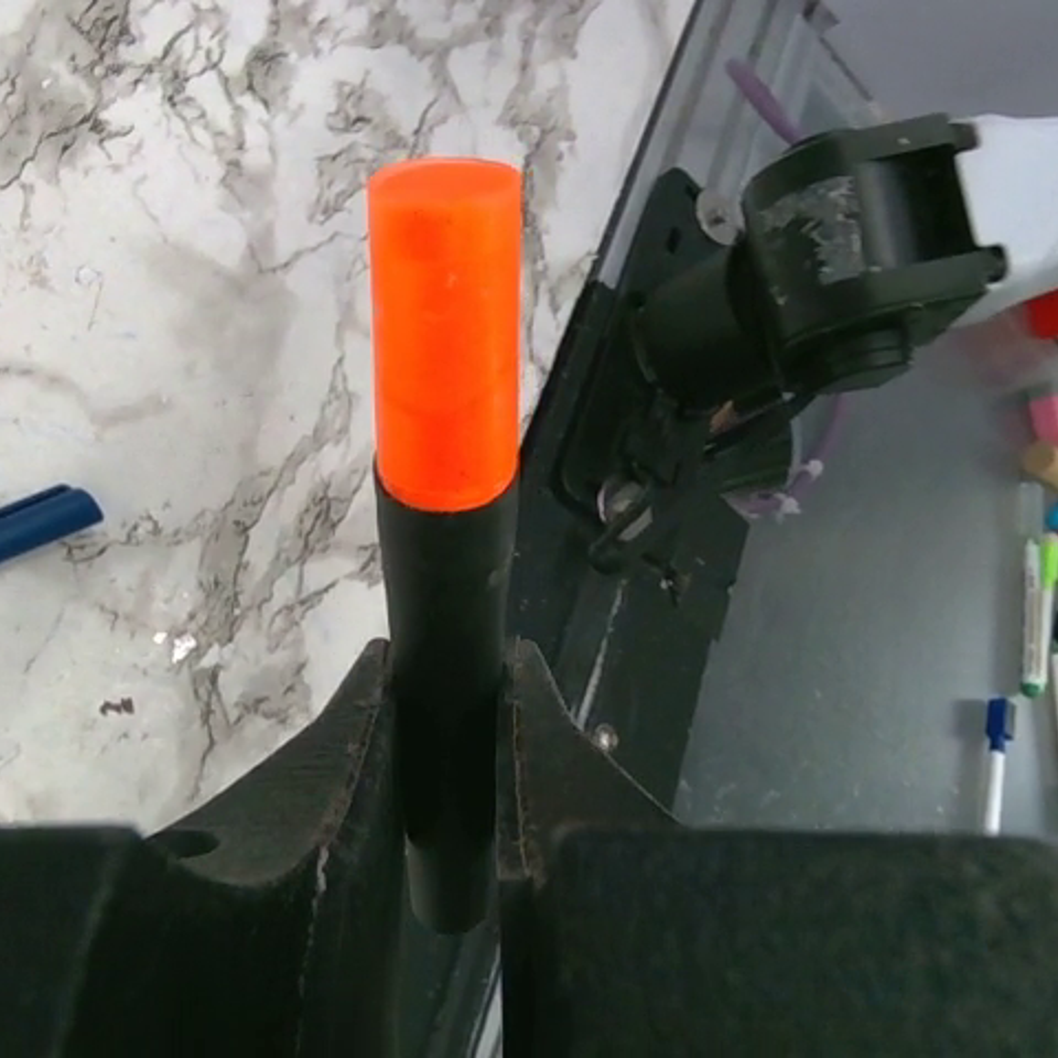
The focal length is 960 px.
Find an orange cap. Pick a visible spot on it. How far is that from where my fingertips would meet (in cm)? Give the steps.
Where the fingertips would meet: pixel (456, 661), depth ≈ 14.9 cm
Orange cap: pixel (444, 199), depth ≈ 8.8 cm
Forward = object depth - fingertip depth = 8.8 - 14.9 = -6.1 cm
Right of the fingertips ≈ 0.2 cm
Down from the fingertips ≈ -5.0 cm
Straight-line distance = sqrt(forward^2 + right^2 + down^2) = sqrt((-6.1)^2 + 0.2^2 + (-5.0)^2) = 7.9 cm
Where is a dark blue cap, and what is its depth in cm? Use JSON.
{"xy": [56, 512], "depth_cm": 26.6}
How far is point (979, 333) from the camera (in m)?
0.66
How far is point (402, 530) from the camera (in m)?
0.10
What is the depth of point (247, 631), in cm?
30.5
